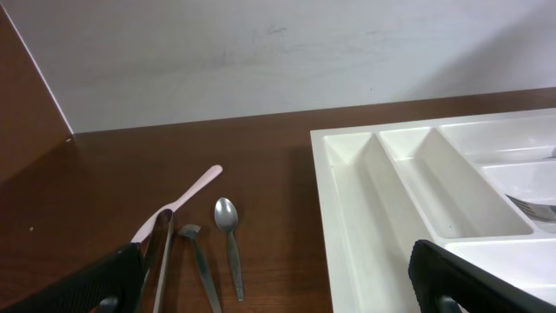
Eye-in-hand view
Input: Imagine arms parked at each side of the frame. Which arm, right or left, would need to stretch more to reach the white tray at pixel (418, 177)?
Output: left
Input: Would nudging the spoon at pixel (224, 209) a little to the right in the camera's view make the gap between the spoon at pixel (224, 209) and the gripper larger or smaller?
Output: smaller
